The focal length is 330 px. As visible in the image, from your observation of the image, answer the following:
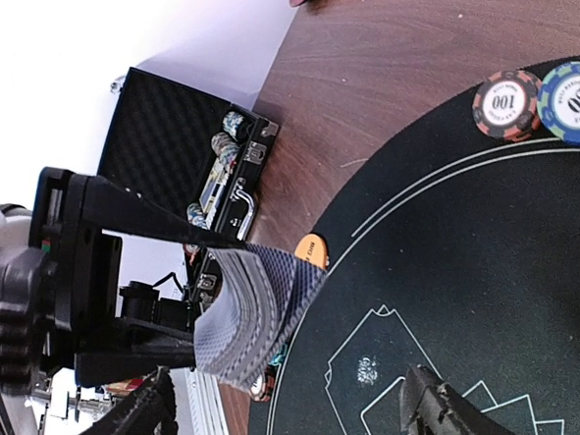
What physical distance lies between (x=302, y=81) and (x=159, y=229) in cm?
33.0

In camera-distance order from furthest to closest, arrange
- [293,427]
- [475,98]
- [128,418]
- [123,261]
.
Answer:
1. [123,261]
2. [293,427]
3. [475,98]
4. [128,418]

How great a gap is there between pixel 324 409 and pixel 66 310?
18.8 centimetres

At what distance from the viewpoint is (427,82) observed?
0.211 meters

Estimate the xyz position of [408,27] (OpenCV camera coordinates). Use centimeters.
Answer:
(10.2, -16.1, 23.9)

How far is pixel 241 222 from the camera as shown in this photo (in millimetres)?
466

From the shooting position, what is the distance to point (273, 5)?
55.5 cm

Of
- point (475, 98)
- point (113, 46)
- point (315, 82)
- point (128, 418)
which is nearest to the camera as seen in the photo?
point (128, 418)

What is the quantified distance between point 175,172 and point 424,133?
1.718 ft

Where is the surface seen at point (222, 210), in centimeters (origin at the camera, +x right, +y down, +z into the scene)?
(-9.3, -0.9, 45.3)

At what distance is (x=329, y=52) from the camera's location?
36.0 centimetres

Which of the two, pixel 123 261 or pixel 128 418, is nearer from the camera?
pixel 128 418

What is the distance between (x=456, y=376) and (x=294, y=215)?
0.228 metres

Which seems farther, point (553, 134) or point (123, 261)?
point (123, 261)

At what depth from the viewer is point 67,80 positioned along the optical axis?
1.630ft

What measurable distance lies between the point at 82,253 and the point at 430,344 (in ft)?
0.587

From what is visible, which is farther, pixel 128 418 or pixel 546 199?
pixel 546 199

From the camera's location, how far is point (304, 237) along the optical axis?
311 millimetres

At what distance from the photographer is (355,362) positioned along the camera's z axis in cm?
20.7

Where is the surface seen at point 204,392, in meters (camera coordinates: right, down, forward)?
(-0.128, 0.264, 0.445)

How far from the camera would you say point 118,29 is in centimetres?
49.0

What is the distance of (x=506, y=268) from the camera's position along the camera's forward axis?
0.441 feet

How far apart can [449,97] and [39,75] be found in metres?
0.674
